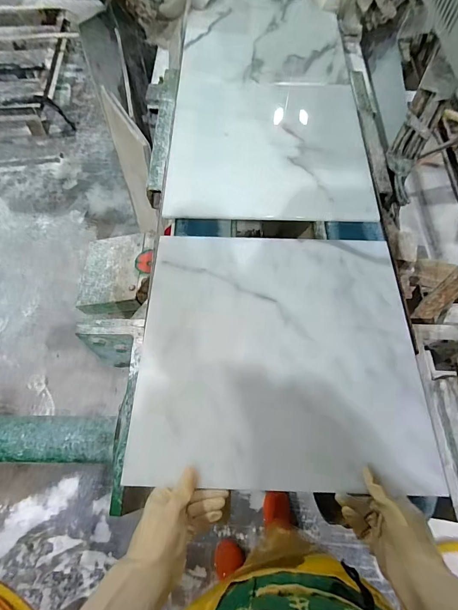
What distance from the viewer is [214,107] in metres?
0.859

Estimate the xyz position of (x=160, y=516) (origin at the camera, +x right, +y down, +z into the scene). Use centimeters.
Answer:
(-8.5, 26.4, 40.2)

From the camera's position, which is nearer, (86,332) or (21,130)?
(86,332)

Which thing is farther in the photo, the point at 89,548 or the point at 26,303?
the point at 26,303

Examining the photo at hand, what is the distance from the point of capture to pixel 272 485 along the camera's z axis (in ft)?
1.518

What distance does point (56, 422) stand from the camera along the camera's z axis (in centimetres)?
62.3

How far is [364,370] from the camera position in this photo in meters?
0.545

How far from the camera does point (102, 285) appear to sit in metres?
1.083

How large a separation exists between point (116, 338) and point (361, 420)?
468mm

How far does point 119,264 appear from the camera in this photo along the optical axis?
3.629 ft

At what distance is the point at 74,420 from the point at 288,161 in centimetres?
71.7

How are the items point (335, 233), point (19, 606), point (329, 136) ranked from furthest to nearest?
point (19, 606)
point (329, 136)
point (335, 233)

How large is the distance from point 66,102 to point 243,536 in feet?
7.786

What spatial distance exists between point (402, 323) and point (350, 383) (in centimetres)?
14.9

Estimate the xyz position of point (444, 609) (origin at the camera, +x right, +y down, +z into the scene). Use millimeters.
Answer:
(219, 309, 325)

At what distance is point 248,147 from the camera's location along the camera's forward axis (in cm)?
80.6

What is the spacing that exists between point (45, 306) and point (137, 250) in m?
0.615

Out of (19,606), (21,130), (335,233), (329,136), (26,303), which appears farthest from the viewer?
(21,130)

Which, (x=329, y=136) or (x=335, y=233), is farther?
(x=329, y=136)

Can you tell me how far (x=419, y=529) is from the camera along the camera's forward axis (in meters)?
0.396

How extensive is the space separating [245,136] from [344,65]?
0.400m

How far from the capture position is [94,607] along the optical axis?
32.5cm

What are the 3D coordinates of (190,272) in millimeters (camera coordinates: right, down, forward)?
(-73, -59, 628)
